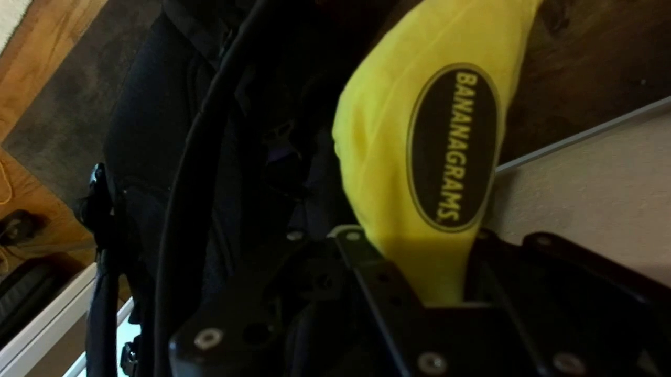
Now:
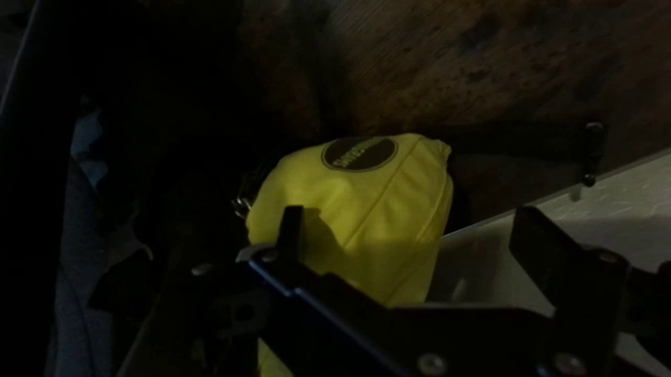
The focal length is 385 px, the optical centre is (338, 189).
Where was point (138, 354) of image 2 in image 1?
on the gripper
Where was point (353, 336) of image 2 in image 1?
on the gripper
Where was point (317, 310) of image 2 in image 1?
on the gripper
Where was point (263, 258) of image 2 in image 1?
on the gripper
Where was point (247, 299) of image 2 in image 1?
on the gripper
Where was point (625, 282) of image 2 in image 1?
on the gripper
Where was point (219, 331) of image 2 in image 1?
on the gripper
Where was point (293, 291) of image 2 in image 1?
on the gripper
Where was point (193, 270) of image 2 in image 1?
on the gripper
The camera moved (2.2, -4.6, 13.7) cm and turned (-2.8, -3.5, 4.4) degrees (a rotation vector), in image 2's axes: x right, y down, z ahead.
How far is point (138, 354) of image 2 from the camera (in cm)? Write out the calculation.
Same point in image 1: it moves with the camera, so can't triangulate
Depth ~ 7.8 cm
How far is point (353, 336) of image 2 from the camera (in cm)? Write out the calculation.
Same point in image 1: it moves with the camera, so can't triangulate
Depth ~ 7.8 cm
